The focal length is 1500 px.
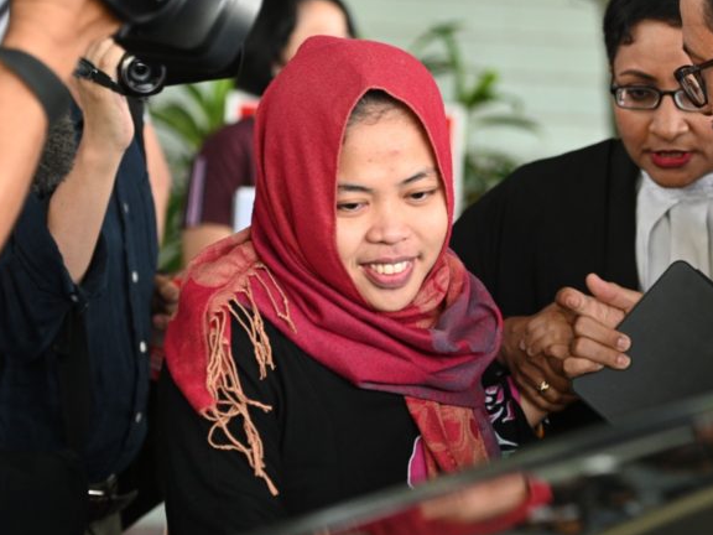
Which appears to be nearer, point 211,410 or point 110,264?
point 211,410

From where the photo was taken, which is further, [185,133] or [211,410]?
[185,133]

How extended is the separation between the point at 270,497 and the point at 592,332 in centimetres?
66

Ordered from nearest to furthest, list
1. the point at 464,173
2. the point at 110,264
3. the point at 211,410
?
the point at 211,410 < the point at 110,264 < the point at 464,173

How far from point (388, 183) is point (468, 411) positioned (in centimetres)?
42

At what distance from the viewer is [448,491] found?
1365mm

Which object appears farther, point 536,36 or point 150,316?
point 536,36

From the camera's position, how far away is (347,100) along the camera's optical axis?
8.01ft

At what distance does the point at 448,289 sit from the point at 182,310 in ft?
1.61

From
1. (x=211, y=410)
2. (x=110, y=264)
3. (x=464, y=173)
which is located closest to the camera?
(x=211, y=410)

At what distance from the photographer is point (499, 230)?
3.07 m

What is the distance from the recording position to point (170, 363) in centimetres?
241

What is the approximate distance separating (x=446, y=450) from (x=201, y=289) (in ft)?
1.57

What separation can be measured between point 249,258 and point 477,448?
499mm

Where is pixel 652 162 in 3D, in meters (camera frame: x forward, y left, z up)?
(2.93, -0.58, 0.20)

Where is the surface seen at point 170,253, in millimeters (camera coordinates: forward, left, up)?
(7198, 898, 69)

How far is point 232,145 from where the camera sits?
4.95m

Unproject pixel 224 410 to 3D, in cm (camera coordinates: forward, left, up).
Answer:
(233, 21, -22)

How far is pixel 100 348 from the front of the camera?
282 cm

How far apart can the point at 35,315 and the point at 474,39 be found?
242 inches

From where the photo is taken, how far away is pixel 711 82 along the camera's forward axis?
2.46 m

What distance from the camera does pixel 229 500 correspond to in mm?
2277

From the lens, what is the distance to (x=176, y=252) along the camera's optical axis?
713 centimetres
